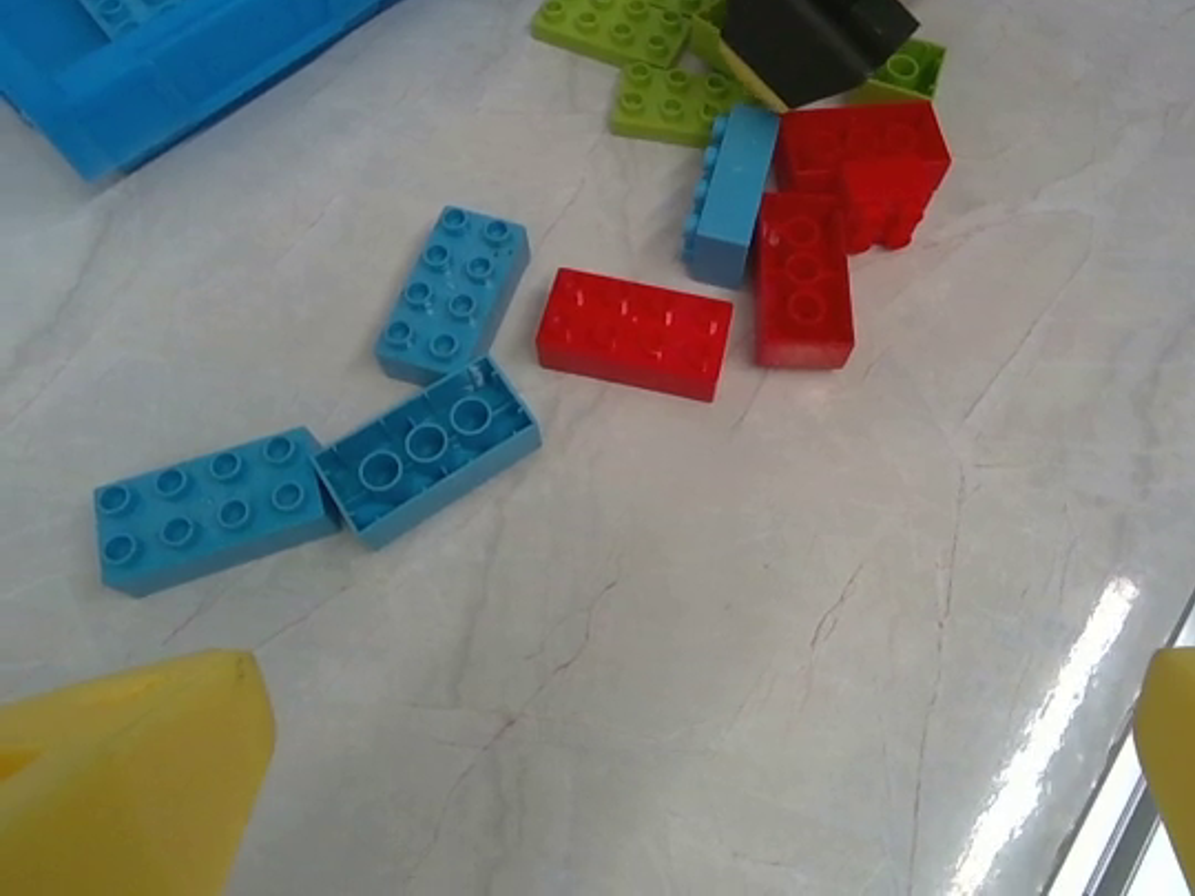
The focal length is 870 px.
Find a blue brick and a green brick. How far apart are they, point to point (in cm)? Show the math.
Blue brick: pixel (209, 514), depth ≈ 26.0 cm
Green brick: pixel (660, 105), depth ≈ 35.3 cm
Gap in the image plane ≈ 20.1 cm
Depth gap = 35.3 - 26.0 = 9.3 cm
Straight-line distance = √(gap in the image plane² + depth gap²) = √(20.1² + 9.3²) = 22.1 cm
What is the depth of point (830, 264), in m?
0.316
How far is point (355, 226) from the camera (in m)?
0.330
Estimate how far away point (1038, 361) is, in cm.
32.7
